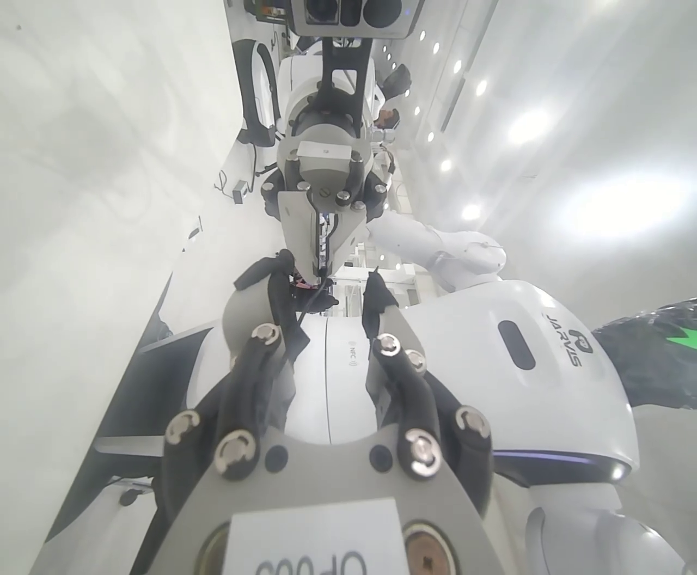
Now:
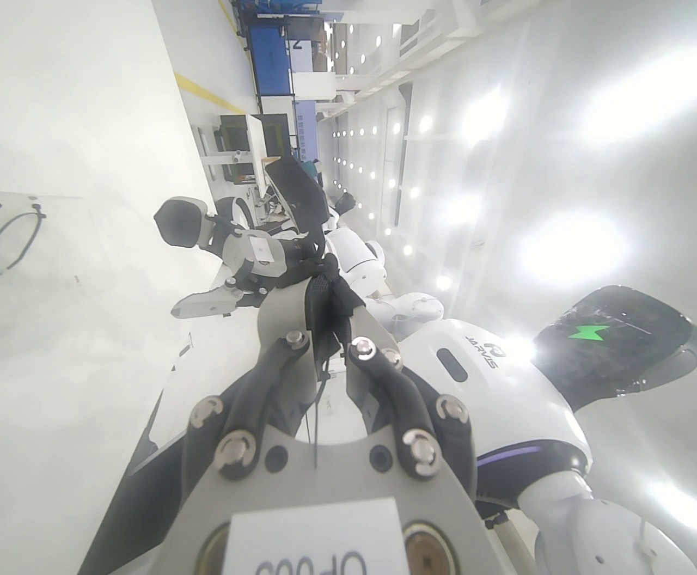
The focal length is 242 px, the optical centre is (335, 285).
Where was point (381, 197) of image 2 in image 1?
[437, 85]
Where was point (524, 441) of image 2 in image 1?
[581, 452]
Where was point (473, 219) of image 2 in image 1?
[539, 142]
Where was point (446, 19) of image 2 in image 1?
out of view
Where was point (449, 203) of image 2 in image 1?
[519, 113]
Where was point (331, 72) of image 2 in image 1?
out of view
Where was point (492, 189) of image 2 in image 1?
[584, 102]
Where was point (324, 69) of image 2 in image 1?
out of view
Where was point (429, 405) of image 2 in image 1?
on the gripper
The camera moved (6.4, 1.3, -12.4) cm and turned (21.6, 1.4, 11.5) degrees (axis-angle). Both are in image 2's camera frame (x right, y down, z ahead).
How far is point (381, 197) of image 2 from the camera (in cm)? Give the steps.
Match in image 1: (437, 85)
Lens distortion: small
Without the rotation = (437, 85) rotated by (-21.6, -1.4, -11.5) degrees = (385, 196)
Disparity in x = 385 − 381 = 4 px, too small to triangulate
Depth ≈ 662.8 cm
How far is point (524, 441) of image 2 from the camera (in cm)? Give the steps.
Match in image 1: (581, 452)
Lens distortion: small
Without the rotation = (581, 452) rotated by (-21.6, -1.4, -11.5) degrees = (710, 547)
Disparity in x = 710 − 524 = 186 px
Pixels from centre = 710 − 335 = 375 px
Depth = (focal length × move right − pixels from centre × move ahead) / disparity = (242 × 6.4 − 375 × (-12.4)) / 186 = (1548.8 − (-4650)) / 186 = 6198.8 / 186 = 33.3 cm
